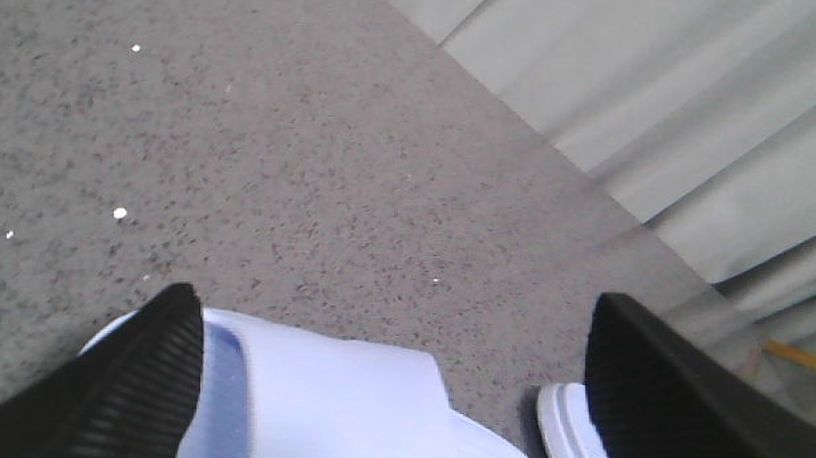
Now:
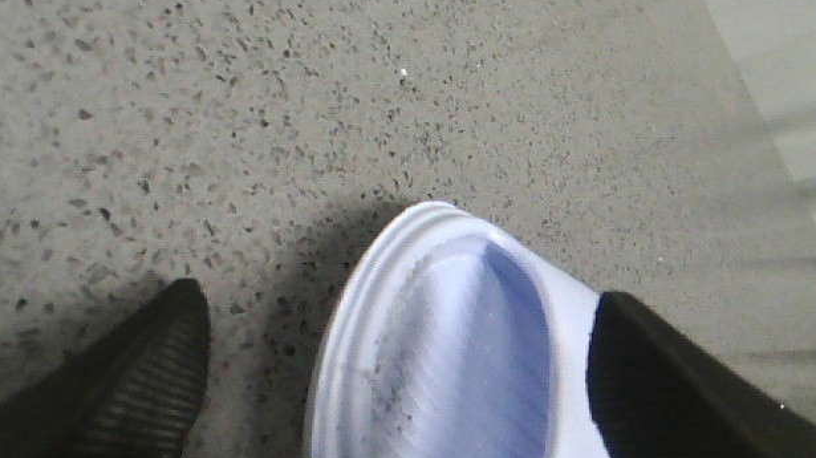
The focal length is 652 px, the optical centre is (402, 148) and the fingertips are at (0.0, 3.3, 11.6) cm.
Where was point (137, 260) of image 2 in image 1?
out of view
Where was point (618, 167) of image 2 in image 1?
[375, 219]
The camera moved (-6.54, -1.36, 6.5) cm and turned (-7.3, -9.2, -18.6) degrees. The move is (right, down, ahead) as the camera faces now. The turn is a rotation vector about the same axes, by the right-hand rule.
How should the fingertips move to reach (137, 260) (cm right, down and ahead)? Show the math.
Match in image 1: out of view, so can't triangulate
Estimated depth ≈ 12.5 cm
Right of the camera = (x − centre x) × depth ÷ focal length = (137 − 402) × 12.5 ÷ 652 = -5.1 cm
Down from the camera = (y − centre y) × depth ÷ focal length = (260 − 148) × 12.5 ÷ 652 = 2.1 cm
Offset = (right, down, depth) − fingertips = (-5.1, 2.1, 12.5) − (0.0, 3.3, 11.6) = (-5.1, -1.2, 0.9) cm
Between the fingers? no
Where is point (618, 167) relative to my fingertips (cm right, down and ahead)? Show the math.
Match in image 1: (375, 219)
Lens distortion: small
With the camera's turn undone = (375, 219) rotated by (7.3, 9.2, 18.6) degrees = (470, 142)
Disparity in x = 470 − 618 = -148 px
Pixels from centre = 470 − 402 = 68 px
Depth = (focal length × move right − pixels from centre × move ahead) ÷ disparity = (652 × (-6.54) − 68 × 6.5) ÷ (-148) = (-4264.08 − 442) ÷ (-148) = -4706.08 ÷ (-148) = 31.8 cm
Right of the camera = (x − centre x) × depth ÷ focal length = (618 − 402) × 31.8 ÷ 652 = 10.5 cm
Down from the camera = (y − centre y) × depth ÷ focal length = (167 − 148) × 31.8 ÷ 652 = 0.9 cm
Offset = (right, down, depth) − fingertips = (10.5, 0.9, 31.8) − (0.0, 3.3, 11.6) = (10.5, -2.4, 20.2) cm
Between the fingers? no
